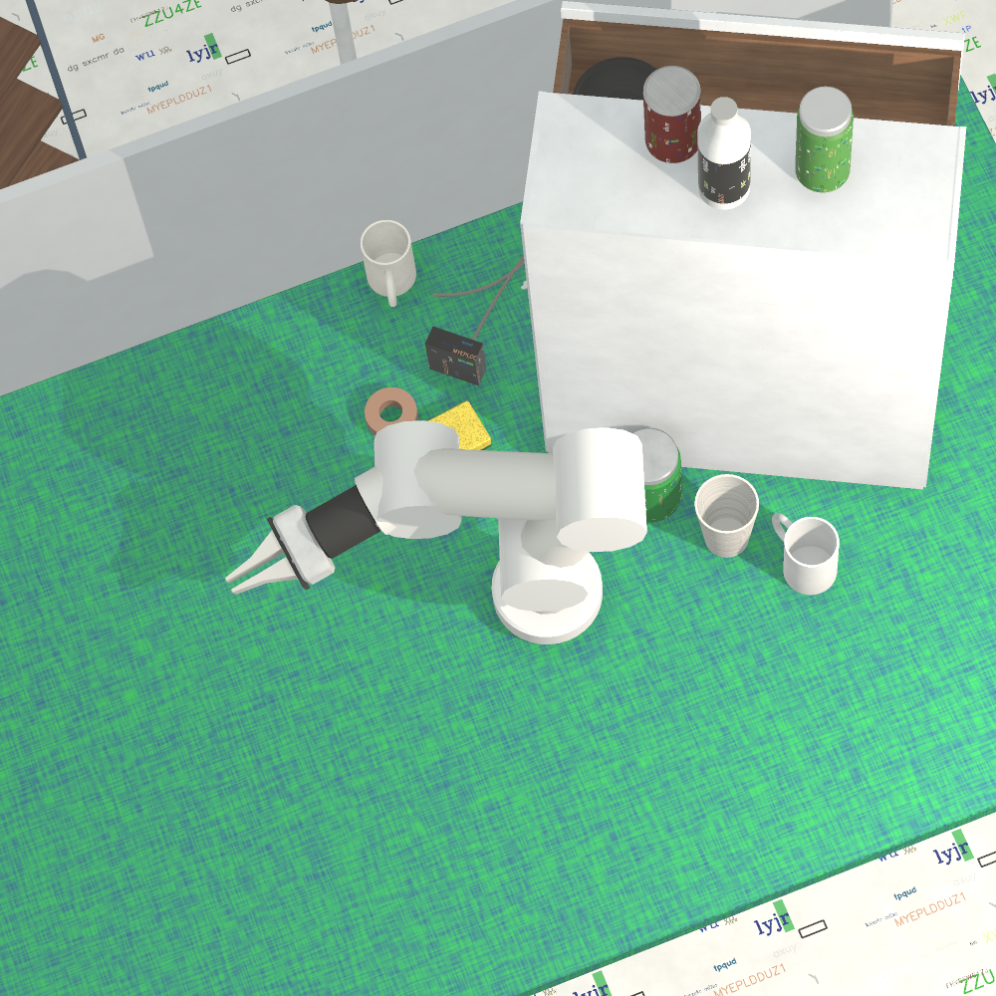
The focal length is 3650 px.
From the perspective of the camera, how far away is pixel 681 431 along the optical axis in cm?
474.7

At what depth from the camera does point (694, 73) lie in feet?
14.68

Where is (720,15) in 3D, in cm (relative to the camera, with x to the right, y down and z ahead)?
(26.7, -57.8, 437.4)

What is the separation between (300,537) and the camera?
4.70m

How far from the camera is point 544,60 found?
5086mm

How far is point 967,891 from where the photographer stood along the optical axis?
18.208 ft

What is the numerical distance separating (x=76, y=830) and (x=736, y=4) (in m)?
1.50

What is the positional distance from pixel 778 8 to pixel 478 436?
2.710 ft

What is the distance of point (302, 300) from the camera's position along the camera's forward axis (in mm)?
4982

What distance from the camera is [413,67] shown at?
4970 millimetres

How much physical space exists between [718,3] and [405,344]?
2.224 ft

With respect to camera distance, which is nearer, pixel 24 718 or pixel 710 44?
pixel 710 44

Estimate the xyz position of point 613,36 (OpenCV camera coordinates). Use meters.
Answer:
(0.139, -0.559, 4.419)

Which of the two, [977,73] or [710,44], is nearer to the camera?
[710,44]

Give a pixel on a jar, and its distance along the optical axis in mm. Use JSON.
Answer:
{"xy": [824, 139], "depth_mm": 4141}

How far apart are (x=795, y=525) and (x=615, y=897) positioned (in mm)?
534

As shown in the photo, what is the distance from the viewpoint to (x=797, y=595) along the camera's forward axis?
4771 mm
